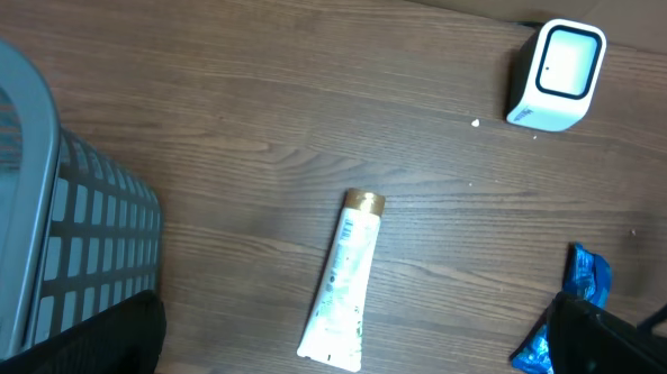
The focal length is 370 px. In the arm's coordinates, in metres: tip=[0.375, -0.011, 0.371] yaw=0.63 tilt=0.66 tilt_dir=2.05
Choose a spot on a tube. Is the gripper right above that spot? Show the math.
Tube: at (330, 345)
Spot straight below the gripper: (315, 265)
Error right in the image ≈ 0.020 m
Error up in the image ≈ -0.093 m
Image right, in the arm's axes = (cos(yaw), sin(yaw)) = (cos(0.63), sin(0.63)) = (0.808, 0.589)
Image up, in the arm's axes = (-sin(yaw), cos(yaw)) = (-0.589, 0.808)
Move = error right · image right + error up · image up = 0.020 · (0.808, 0.589) + (-0.093) · (-0.589, 0.808) = (0.071, -0.063) m
Target = tip + move = (0.375, -0.011) + (0.071, -0.063) = (0.446, -0.074) m
Length of the move = √(0.071² + (-0.063)²) = 0.095 m
Lined up (within 0.02 m)? 0.095 ≥ 0.02, so no
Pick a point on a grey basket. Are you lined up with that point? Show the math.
Grey basket: at (74, 210)
Spot straight below the gripper: (315, 265)
Error right in the image ≈ -0.165 m
Error up in the image ≈ 0.041 m
Image right, in the arm's axes = (cos(yaw), sin(yaw)) = (cos(0.63), sin(0.63)) = (0.808, 0.589)
Image up, in the arm's axes = (-sin(yaw), cos(yaw)) = (-0.589, 0.808)
Move = error right · image right + error up · image up = -0.165 · (0.808, 0.589) + 0.041 · (-0.589, 0.808) = (-0.157, -0.064) m
Target = tip + move = (0.375, -0.011) + (-0.157, -0.064) = (0.218, -0.075) m
Length of the move = √((-0.157)² + (-0.064)²) = 0.170 m
Lined up (within 0.02 m)? 0.170 ≥ 0.02, so no
